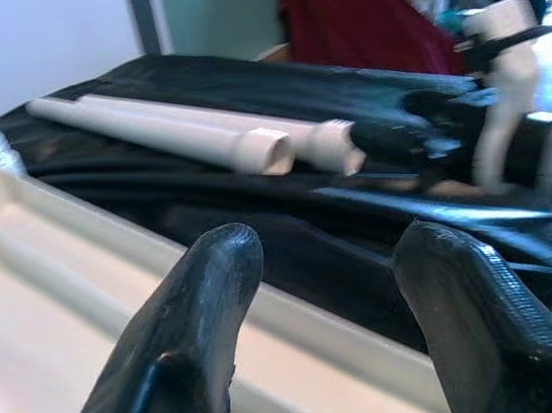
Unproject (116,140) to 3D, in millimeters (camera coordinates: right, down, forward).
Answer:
(-188, -79, 489)

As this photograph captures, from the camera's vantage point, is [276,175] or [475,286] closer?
[475,286]

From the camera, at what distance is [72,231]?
309 mm

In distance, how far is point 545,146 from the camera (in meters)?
0.243

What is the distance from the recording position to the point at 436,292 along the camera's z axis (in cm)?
8.1

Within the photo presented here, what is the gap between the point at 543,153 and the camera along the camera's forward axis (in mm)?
244

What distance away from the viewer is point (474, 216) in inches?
11.85

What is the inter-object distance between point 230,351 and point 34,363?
0.680 feet

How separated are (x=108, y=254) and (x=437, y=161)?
0.800 feet

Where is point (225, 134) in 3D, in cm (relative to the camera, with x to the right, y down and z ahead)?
(-4.9, -7.1, 40.0)

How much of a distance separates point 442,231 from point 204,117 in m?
0.379

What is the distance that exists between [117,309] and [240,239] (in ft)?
0.641

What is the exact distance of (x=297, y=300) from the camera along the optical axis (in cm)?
23.2

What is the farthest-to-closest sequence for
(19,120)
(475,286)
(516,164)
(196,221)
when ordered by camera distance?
(19,120)
(196,221)
(516,164)
(475,286)

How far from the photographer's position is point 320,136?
38.4 cm

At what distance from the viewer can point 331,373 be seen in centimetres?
21.0

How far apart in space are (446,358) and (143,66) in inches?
31.49

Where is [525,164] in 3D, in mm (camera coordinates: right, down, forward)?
(161, -27, 253)

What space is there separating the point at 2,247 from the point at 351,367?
0.862 ft

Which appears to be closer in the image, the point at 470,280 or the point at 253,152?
the point at 470,280

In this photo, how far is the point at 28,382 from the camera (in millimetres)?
224

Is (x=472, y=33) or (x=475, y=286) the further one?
(x=472, y=33)

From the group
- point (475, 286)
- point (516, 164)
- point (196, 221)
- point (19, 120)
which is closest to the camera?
point (475, 286)
